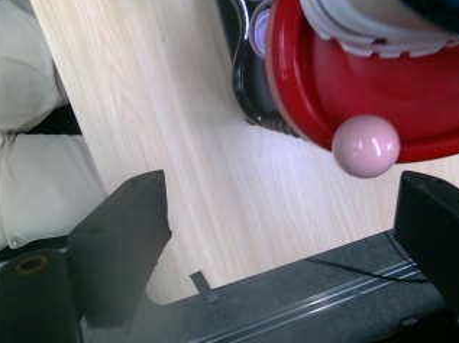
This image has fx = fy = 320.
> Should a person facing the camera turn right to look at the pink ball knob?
no
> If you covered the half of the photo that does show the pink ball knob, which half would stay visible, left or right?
left
